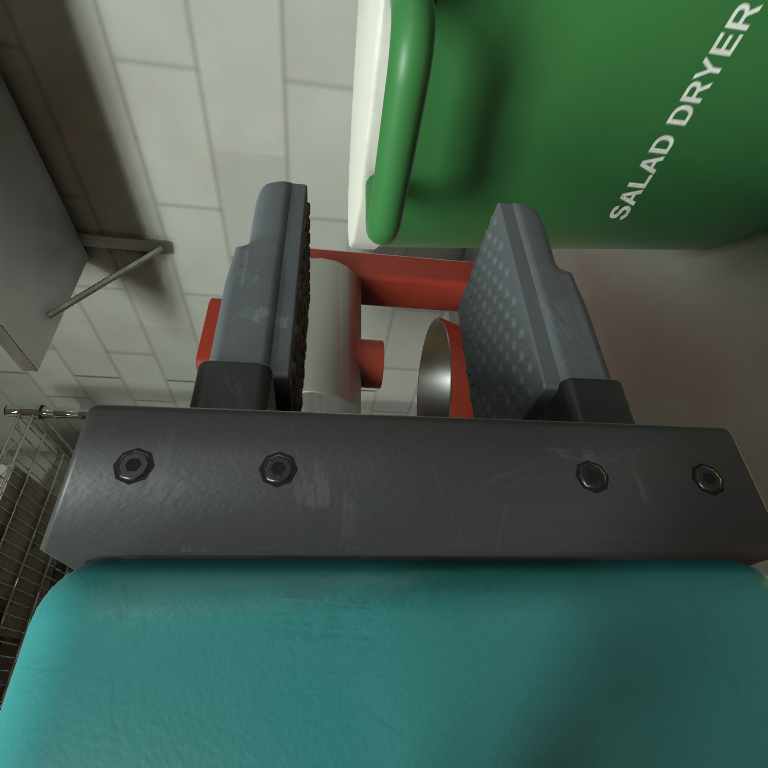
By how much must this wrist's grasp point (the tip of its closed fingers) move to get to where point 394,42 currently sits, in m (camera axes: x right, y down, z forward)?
(0.000, -0.056, 0.002)

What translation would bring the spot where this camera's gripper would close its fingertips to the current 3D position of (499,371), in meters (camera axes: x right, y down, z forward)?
(0.023, 0.031, -0.021)

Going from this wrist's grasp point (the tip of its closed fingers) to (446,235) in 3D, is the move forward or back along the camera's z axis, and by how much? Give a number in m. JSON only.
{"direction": "forward", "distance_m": 0.129}

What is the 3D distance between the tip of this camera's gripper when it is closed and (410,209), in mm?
110

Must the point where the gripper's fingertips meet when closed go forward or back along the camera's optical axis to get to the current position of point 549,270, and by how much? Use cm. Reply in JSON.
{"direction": "back", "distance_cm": 2.5}

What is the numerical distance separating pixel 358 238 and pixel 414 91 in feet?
0.403

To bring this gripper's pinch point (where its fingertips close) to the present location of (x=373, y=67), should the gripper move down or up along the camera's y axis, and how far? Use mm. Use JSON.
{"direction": "up", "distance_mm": 74}

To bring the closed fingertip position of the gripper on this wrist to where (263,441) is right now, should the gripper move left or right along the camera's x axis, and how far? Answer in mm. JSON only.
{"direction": "left", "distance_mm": 18}

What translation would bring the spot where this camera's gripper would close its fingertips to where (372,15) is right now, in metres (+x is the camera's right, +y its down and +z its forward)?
(-0.007, -0.104, 0.055)

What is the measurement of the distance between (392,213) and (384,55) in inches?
2.01

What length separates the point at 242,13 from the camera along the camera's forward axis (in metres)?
0.551

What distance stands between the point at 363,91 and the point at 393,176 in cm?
9.4

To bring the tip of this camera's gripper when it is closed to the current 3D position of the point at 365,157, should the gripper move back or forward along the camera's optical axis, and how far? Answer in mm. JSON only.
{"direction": "forward", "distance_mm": 67}

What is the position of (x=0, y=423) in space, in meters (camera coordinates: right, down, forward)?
(-1.024, 0.105, 1.308)

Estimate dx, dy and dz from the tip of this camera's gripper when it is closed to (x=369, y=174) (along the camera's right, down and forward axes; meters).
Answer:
(-0.008, -0.053, 0.074)

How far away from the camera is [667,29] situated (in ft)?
0.546

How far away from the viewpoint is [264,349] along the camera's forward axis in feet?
0.267

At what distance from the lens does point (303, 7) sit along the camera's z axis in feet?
1.798

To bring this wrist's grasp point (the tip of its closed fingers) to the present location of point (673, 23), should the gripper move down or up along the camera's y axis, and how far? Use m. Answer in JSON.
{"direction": "up", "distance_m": 0.088}

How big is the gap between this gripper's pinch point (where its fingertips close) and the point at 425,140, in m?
0.088
